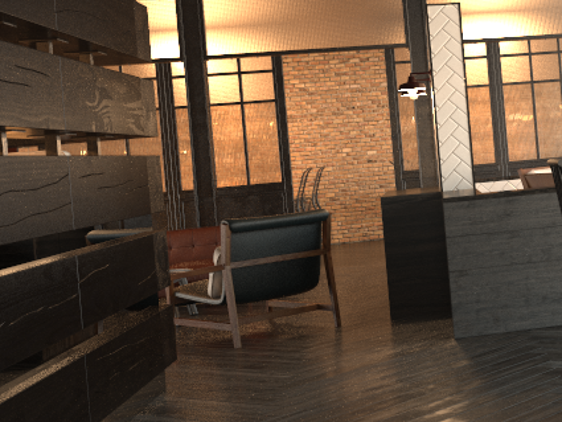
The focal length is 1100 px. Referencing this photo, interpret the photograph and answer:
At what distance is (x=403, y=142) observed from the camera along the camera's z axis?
1177 centimetres

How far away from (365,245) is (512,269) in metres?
8.26

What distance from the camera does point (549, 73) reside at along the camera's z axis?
11.5 m

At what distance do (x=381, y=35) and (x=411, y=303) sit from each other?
3.73m

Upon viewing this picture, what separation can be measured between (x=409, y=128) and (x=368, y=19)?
1.50 metres

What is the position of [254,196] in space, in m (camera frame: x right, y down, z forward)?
(-0.23, -0.15, 11.97)

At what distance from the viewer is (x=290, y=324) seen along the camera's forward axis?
321 inches

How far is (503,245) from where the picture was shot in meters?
6.51

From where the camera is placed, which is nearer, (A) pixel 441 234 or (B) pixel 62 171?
(B) pixel 62 171

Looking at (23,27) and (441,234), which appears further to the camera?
(441,234)

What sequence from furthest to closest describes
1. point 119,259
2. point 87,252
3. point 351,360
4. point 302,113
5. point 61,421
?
point 302,113, point 351,360, point 119,259, point 87,252, point 61,421

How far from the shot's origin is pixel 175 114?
12.0 m

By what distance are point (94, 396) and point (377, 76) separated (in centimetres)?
1096

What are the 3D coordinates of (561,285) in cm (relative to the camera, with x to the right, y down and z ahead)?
(158, 46, 647)

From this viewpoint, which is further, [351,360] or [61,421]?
[351,360]

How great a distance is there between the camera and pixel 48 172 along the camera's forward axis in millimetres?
4611

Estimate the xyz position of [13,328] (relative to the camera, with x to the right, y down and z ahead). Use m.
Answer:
(-0.80, 0.37, 4.18)

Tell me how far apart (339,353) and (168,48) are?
198 inches

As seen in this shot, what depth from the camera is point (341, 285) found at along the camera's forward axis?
10317mm

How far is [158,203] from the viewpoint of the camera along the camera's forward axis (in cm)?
622

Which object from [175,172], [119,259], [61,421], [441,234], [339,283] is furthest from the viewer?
[175,172]

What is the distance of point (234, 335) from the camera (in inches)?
292

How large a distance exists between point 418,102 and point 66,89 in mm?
6152
